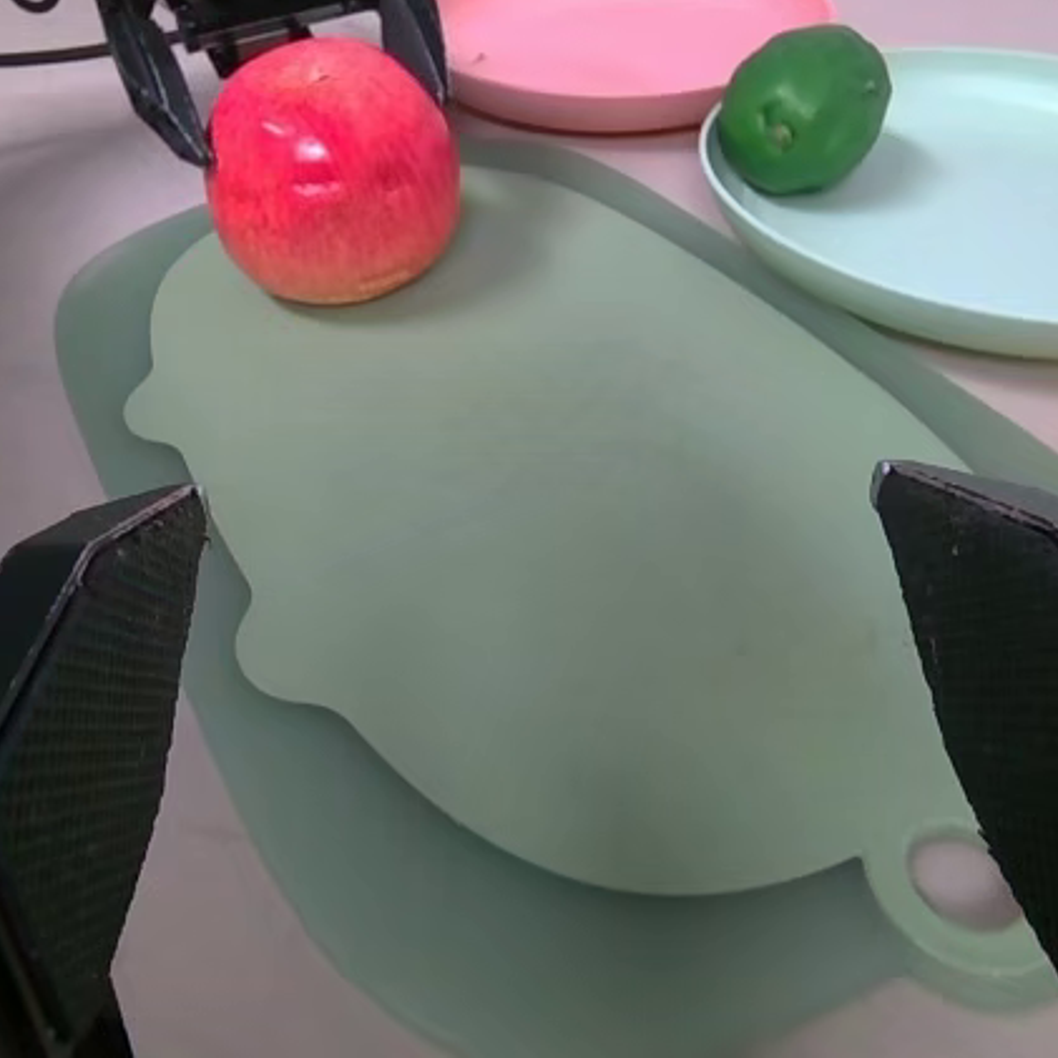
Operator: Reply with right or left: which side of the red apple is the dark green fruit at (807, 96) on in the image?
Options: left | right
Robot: right
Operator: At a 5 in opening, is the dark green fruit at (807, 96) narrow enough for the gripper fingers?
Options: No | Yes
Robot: Yes
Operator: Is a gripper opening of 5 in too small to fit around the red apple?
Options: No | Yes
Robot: No
